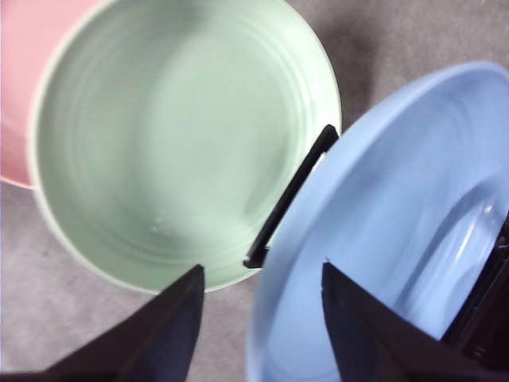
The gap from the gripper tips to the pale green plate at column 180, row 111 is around 14.1 cm.
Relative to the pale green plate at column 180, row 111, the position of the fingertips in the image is lower.
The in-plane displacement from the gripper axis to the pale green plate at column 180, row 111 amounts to 5.1 cm left and 3.6 cm up.
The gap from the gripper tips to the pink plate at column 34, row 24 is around 29.0 cm.
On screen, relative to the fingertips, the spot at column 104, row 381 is lower.
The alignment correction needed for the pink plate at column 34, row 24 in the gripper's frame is 18.0 cm left and 9.2 cm up.
